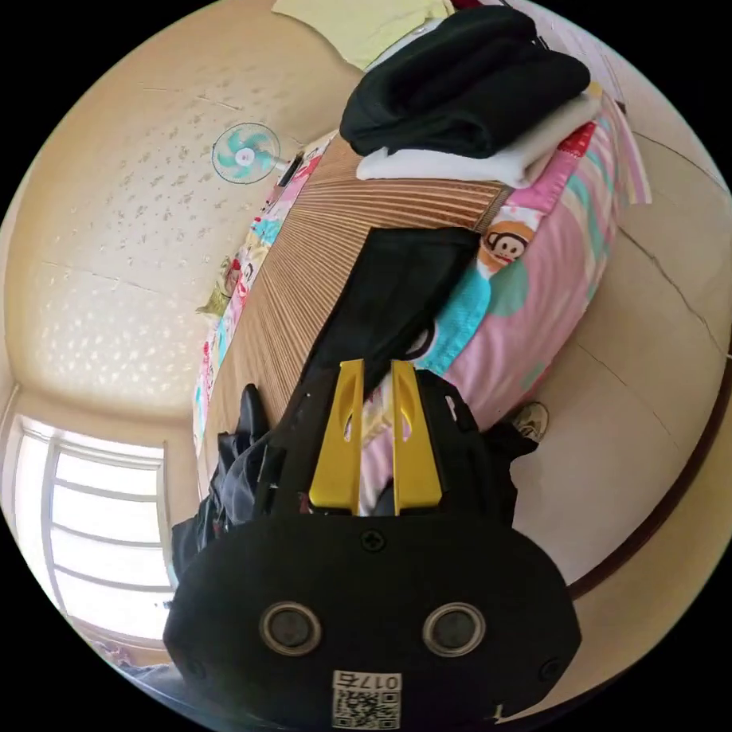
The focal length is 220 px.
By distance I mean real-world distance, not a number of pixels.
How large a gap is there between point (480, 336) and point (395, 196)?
0.301m

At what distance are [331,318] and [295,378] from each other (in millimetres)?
155

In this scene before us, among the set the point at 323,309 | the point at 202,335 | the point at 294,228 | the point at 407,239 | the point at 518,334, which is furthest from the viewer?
the point at 202,335

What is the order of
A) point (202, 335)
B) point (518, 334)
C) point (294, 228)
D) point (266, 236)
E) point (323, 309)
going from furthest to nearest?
point (202, 335)
point (266, 236)
point (294, 228)
point (323, 309)
point (518, 334)

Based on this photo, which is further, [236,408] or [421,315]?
[236,408]

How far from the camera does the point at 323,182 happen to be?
1.899ft

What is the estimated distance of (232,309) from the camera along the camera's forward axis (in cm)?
118.6

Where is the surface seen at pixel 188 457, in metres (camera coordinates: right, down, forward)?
(-1.746, 0.886, 1.666)

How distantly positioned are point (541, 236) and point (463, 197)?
0.122 metres

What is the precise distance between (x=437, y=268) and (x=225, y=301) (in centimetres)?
150.2

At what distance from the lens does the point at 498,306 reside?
183 millimetres

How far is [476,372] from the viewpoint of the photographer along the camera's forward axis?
0.652 ft

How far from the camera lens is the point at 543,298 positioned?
16.5cm

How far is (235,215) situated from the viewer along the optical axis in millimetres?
1226

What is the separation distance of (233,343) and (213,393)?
37.3 cm

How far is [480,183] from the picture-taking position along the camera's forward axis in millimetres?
204

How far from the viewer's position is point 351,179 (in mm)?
451

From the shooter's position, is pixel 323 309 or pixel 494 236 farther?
pixel 323 309

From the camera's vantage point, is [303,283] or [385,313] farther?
[303,283]

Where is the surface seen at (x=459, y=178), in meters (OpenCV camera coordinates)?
(0.124, -0.255, 0.222)

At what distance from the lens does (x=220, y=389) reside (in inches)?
38.04

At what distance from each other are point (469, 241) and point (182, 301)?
1.971 metres

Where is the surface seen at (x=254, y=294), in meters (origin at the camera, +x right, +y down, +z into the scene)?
(-0.461, -0.295, 0.828)
